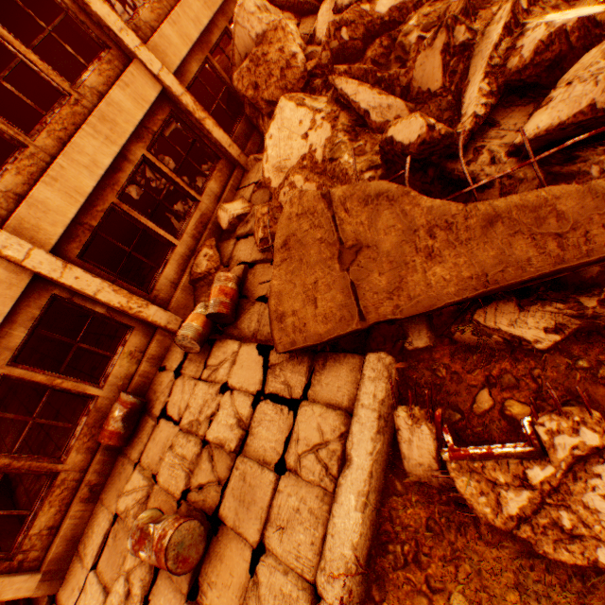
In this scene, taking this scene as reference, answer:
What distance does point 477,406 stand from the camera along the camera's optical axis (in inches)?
119

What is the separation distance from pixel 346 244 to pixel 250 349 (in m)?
2.63

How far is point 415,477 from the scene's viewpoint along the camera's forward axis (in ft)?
9.29

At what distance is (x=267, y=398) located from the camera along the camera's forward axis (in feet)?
14.8

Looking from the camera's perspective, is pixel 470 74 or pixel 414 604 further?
pixel 470 74

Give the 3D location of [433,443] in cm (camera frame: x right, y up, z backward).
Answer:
(120, -130, -278)

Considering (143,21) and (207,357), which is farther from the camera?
(143,21)

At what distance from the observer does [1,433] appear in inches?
411

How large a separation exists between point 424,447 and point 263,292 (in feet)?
13.1

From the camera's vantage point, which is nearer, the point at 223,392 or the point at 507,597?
the point at 507,597

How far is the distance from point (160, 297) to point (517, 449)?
22.6 feet

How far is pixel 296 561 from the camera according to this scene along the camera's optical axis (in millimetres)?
3186

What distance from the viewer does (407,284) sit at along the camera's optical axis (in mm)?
3281

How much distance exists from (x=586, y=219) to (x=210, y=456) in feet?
17.4

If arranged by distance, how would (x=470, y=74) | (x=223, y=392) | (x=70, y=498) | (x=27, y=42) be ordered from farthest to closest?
(x=27, y=42) > (x=70, y=498) > (x=223, y=392) > (x=470, y=74)

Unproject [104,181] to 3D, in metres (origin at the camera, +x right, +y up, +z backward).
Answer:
(-4.03, 2.47, -6.16)

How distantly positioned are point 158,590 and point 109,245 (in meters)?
12.5

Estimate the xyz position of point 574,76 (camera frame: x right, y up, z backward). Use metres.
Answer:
(2.60, 2.16, -2.89)

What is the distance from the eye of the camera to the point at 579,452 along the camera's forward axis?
81.5 inches

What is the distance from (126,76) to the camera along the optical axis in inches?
252

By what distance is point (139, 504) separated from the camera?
500 centimetres

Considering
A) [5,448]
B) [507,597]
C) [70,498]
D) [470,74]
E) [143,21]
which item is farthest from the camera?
[5,448]

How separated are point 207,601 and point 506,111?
22.9 ft
